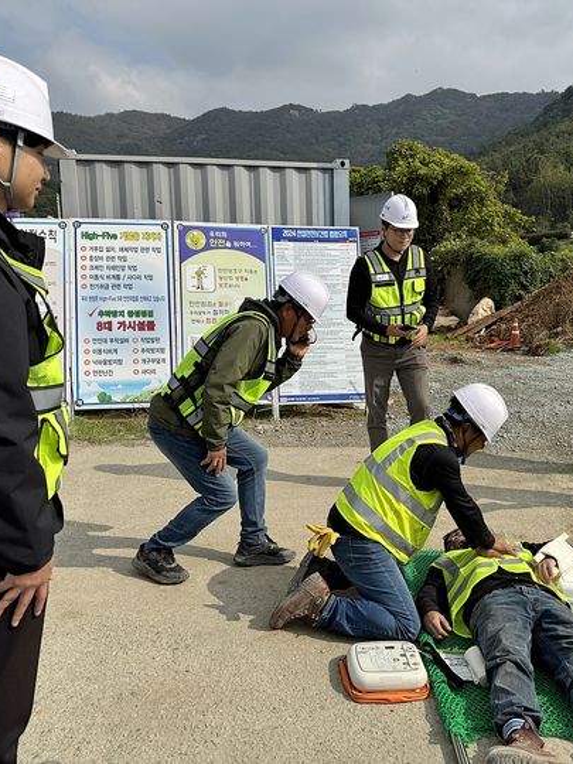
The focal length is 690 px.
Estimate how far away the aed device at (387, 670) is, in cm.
300.0
